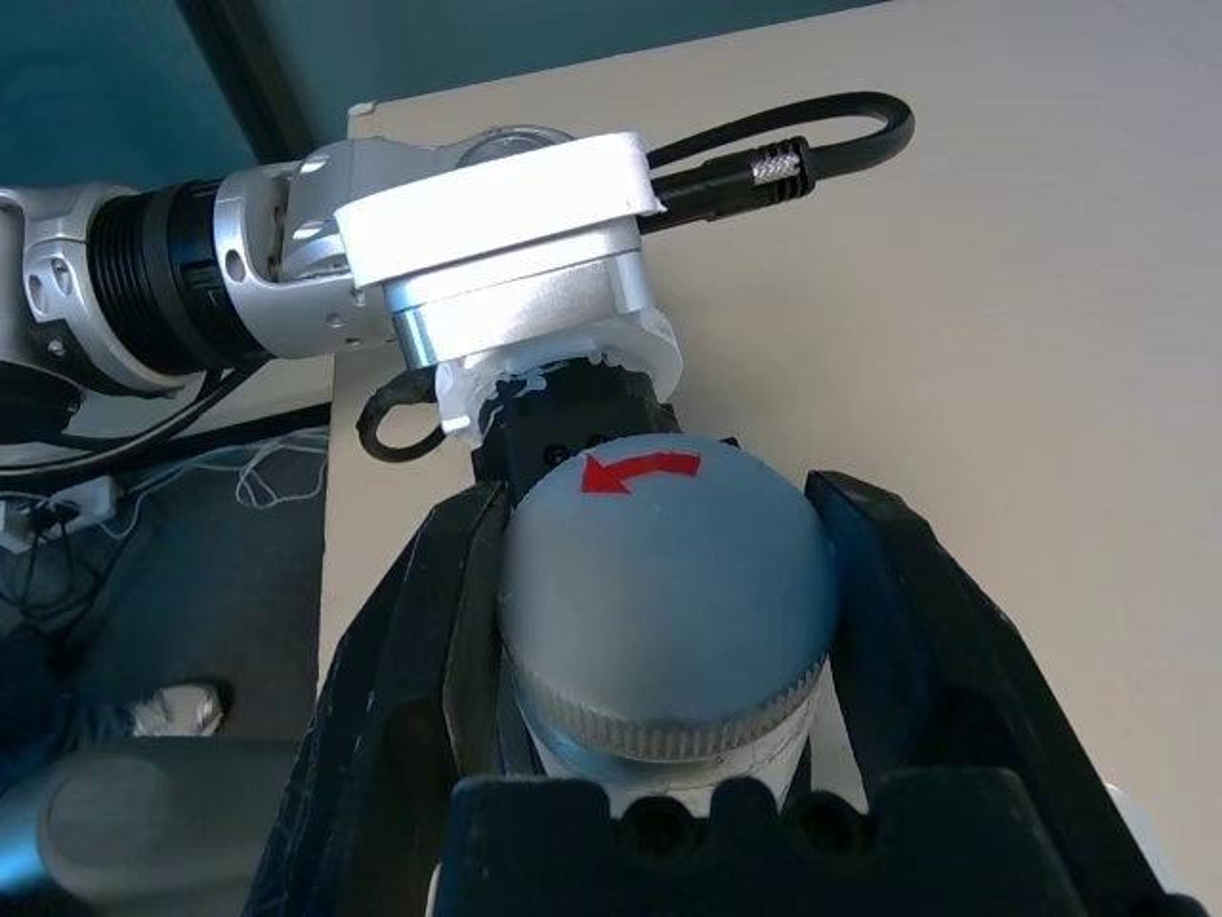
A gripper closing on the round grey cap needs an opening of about 4.6 centimeters.
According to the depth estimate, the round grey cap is 10.2 centimeters from the camera.
